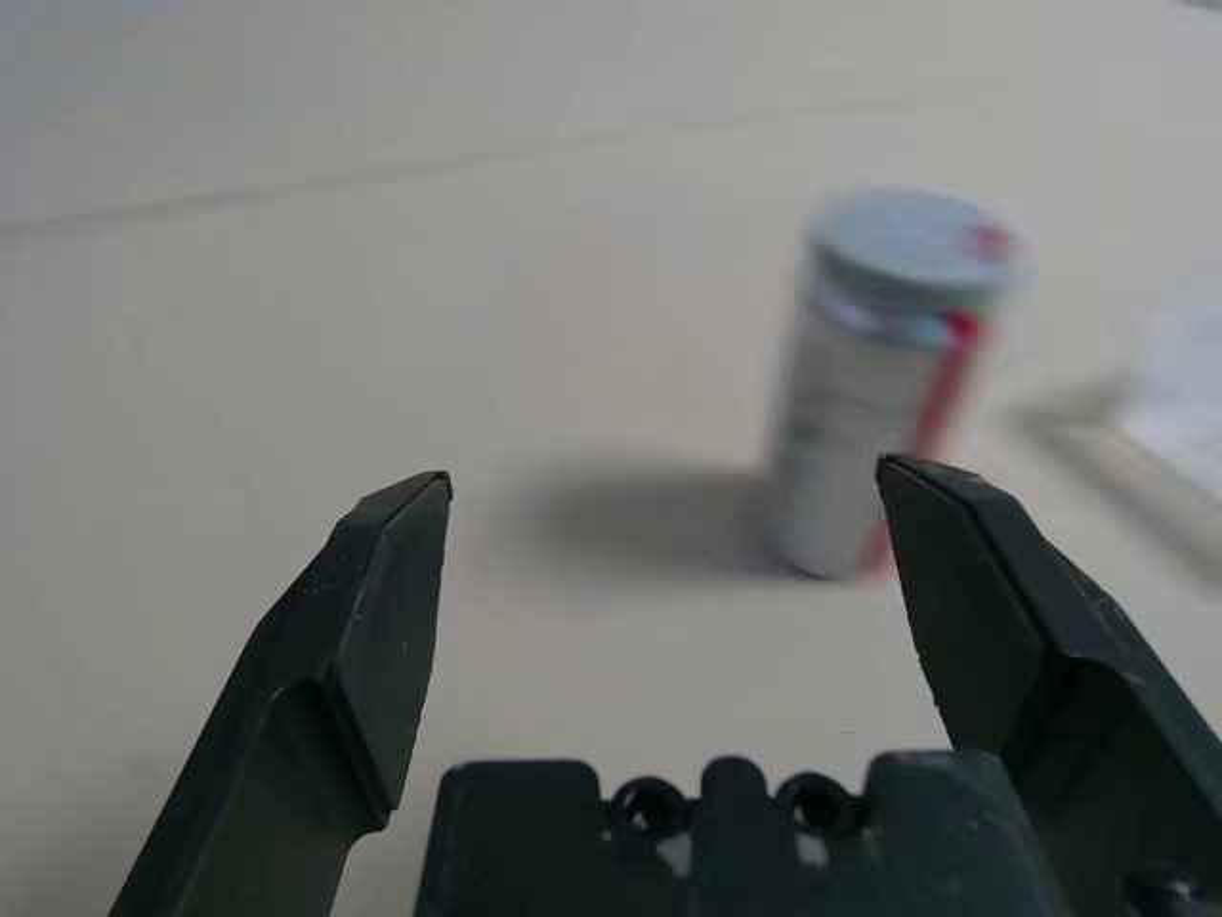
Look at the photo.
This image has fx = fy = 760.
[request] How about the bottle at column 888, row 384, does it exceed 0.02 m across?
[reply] Yes
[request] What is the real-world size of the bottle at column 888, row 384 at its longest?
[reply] Approximately 0.115 m
